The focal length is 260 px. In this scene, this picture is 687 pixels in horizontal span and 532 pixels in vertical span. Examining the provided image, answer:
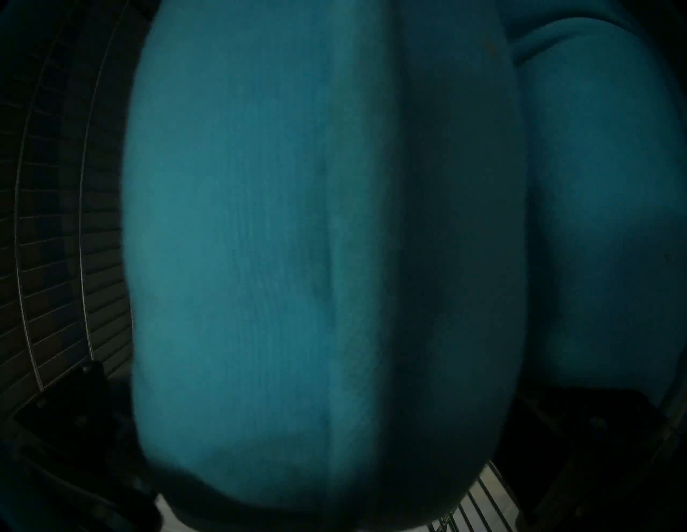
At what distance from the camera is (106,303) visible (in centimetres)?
24.1

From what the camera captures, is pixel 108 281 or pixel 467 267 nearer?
pixel 467 267

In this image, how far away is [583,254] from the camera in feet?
0.166

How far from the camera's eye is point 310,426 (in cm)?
4.0

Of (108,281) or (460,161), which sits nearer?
(460,161)

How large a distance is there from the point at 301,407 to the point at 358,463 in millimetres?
13

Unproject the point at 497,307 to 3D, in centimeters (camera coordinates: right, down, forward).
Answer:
(2.9, 0.8, 4.7)

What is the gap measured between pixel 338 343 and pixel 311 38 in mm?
44

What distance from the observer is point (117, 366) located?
0.260 metres

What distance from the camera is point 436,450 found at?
0.147ft

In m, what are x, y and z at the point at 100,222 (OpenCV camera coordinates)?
(-0.242, -0.041, 0.224)

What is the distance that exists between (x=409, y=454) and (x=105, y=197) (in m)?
0.327

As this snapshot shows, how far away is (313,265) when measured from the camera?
0.038 m

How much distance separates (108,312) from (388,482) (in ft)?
1.081

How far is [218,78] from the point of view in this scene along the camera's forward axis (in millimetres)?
33

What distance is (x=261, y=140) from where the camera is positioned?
1.37 inches

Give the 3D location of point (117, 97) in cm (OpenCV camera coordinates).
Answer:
(-22.7, -16.9, 20.9)

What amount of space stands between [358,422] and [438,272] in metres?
0.027

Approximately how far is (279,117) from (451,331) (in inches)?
1.70

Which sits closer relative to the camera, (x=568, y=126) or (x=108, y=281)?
(x=568, y=126)

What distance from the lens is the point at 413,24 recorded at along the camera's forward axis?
36 mm
